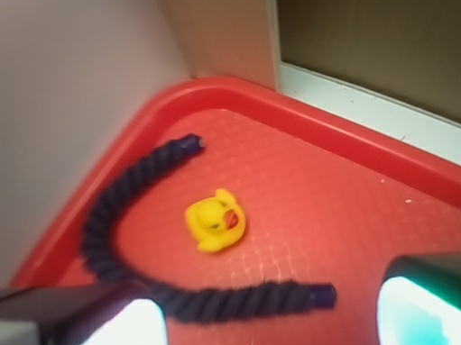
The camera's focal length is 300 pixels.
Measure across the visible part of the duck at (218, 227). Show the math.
Physical span ~ 3.0 cm
Opposite edges: (205, 199), (228, 246)
Span in the image = sqrt((228 - 205)**2 + (246 - 199)**2) = 52 px
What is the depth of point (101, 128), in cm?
18.2
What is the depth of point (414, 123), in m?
0.20
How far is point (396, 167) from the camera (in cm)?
17.5
